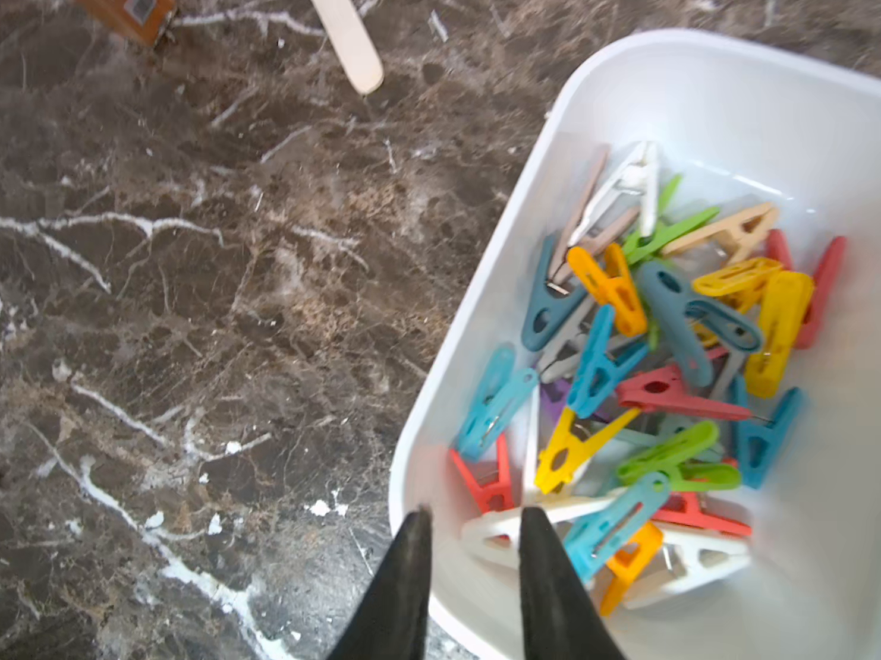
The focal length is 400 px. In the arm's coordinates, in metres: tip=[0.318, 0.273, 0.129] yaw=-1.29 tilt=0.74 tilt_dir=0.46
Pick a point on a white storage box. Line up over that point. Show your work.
White storage box: at (770, 125)
Going straight down, the gripper lands at: (509, 476)
Offset right in the picture ≈ 0.126 m
Offset up in the picture ≈ 0.150 m
Picture right, in the arm's axes = (cos(yaw), sin(yaw)) = (cos(-1.29), sin(-1.29)) = (0.277, -0.961)
Picture up, in the arm's axes = (-sin(yaw), cos(yaw)) = (0.961, 0.277)
Move = offset right × picture right + offset up × picture up = 0.126 × (0.277, -0.961) + 0.150 × (0.961, 0.277) = (0.179, -0.080) m
Goal = tip + move = (0.318, 0.273) + (0.179, -0.080) = (0.497, 0.193) m
Length of the move = √(0.179² + (-0.080)²) = 0.196 m
Lined up before the move (within 0.02 m)? 0.196 ≥ 0.02, so no
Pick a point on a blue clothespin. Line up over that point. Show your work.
Blue clothespin: at (504, 387)
Going straight down, the gripper lands at: (509, 476)
Offset right in the picture ≈ 0.000 m
Offset up in the picture ≈ 0.039 m
Picture right, in the arm's axes = (cos(yaw), sin(yaw)) = (cos(-1.29), sin(-1.29)) = (0.277, -0.961)
Picture up, in the arm's axes = (-sin(yaw), cos(yaw)) = (0.961, 0.277)
Move = offset right × picture right + offset up × picture up = 0.000 × (0.277, -0.961) + 0.039 × (0.961, 0.277) = (0.037, 0.011) m
Goal = tip + move = (0.318, 0.273) + (0.037, 0.011) = (0.355, 0.284) m
Length of the move = √(0.037² + 0.011²) = 0.039 m
Lined up before the move (within 0.02 m)? 0.039 ≥ 0.02, so no
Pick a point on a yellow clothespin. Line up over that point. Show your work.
Yellow clothespin: at (790, 286)
Going straight down, the gripper lands at: (509, 476)
Offset right in the picture ≈ 0.127 m
Offset up in the picture ≈ 0.078 m
Picture right, in the arm's axes = (cos(yaw), sin(yaw)) = (cos(-1.29), sin(-1.29)) = (0.277, -0.961)
Picture up, in the arm's axes = (-sin(yaw), cos(yaw)) = (0.961, 0.277)
Move = offset right × picture right + offset up × picture up = 0.127 × (0.277, -0.961) + 0.078 × (0.961, 0.277) = (0.110, -0.100) m
Goal = tip + move = (0.318, 0.273) + (0.110, -0.100) = (0.428, 0.173) m
Length of the move = √(0.110² + (-0.100)²) = 0.149 m
Lined up before the move (within 0.02 m)? 0.149 ≥ 0.02, so no
